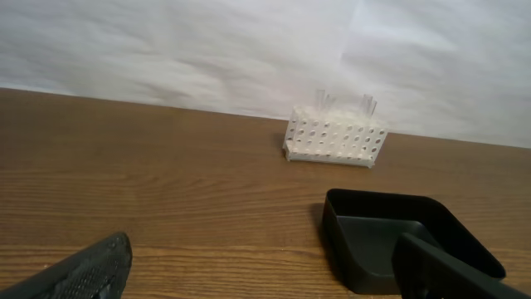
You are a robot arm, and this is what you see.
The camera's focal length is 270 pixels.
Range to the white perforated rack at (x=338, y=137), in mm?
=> About 491 millimeters.
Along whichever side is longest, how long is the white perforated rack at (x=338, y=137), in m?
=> About 0.186 meters.
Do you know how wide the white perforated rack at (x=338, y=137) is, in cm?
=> About 9.5 centimeters.
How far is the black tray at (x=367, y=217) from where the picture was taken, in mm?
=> About 408 millimeters.
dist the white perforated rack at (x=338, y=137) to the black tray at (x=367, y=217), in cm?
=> About 15.2 centimeters.
